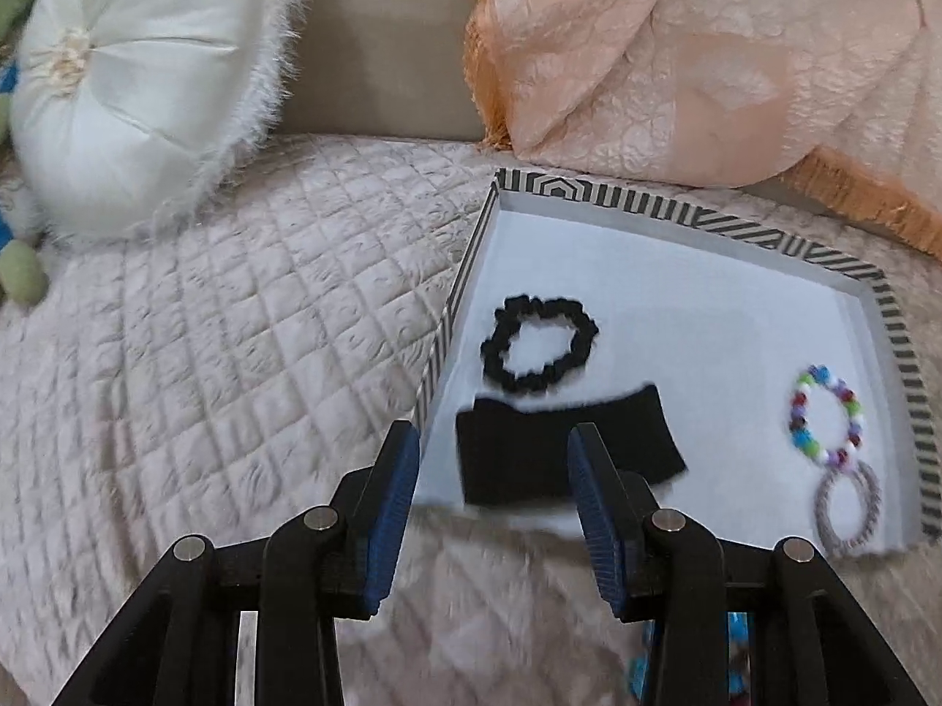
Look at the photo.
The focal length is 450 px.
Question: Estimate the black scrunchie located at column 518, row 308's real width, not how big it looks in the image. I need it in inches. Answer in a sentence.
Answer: To grasp the black scrunchie located at column 518, row 308, the gripper must open about 2.1 in.

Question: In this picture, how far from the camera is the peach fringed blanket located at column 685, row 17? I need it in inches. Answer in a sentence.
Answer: Relative to the camera, the peach fringed blanket located at column 685, row 17 sits at a depth of 10.5 in.

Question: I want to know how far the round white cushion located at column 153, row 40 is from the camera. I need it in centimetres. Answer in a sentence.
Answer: The z-distance from the camera to the round white cushion located at column 153, row 40 is 21.7 cm.

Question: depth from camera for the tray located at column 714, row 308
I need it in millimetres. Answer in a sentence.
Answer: The range from the camera to the tray located at column 714, row 308 is 279 mm.

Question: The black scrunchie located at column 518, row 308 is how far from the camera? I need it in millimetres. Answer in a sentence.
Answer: The black scrunchie located at column 518, row 308 is at a depth of 261 mm.

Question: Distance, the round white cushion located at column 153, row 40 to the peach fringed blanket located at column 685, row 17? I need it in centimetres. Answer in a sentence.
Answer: The distance separating the round white cushion located at column 153, row 40 and the peach fringed blanket located at column 685, row 17 is roughly 41.5 cm.

